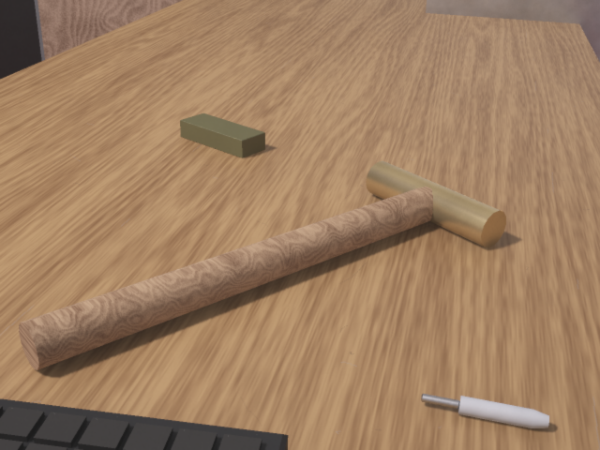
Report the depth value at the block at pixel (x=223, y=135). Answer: The block at pixel (x=223, y=135) sits about 643 millimeters away.
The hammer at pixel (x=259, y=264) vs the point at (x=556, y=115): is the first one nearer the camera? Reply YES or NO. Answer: YES
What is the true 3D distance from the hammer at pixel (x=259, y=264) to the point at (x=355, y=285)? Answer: That's roughly 63 millimeters.
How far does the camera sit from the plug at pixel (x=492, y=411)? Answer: Roughly 342 millimeters from the viewpoint.
